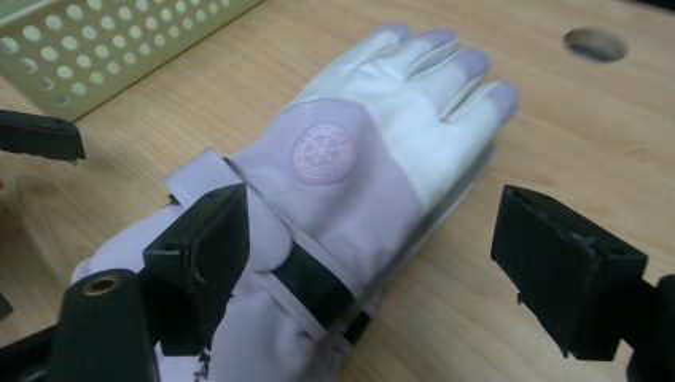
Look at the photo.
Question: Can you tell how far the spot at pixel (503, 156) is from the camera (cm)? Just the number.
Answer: 24

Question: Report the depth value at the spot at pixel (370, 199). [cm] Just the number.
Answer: 15

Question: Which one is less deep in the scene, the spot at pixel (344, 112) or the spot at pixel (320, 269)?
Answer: spot at pixel (320, 269)

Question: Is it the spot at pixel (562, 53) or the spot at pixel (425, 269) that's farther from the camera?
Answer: spot at pixel (562, 53)

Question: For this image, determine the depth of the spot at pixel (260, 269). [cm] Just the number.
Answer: 13

